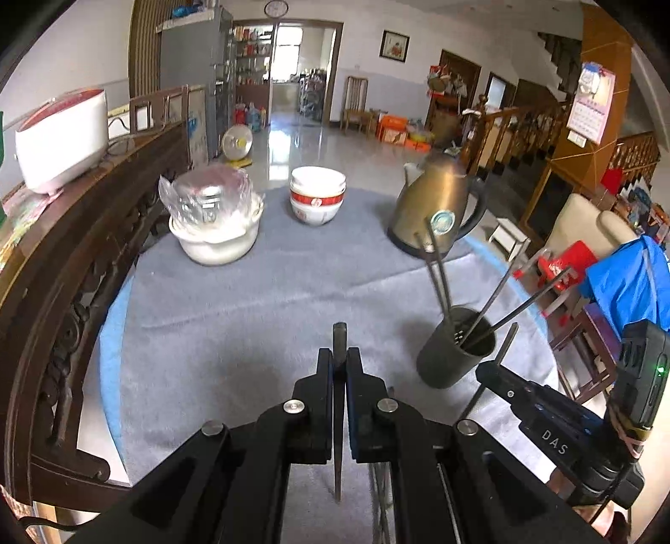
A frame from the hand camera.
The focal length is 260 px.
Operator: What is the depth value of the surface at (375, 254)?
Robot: 0.531 meters
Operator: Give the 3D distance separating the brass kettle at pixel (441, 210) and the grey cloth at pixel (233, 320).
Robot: 0.423 meters
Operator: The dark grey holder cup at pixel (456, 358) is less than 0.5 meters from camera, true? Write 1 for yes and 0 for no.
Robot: 1
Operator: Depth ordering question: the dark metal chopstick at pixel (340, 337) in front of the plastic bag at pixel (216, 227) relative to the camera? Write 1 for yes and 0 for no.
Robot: 1
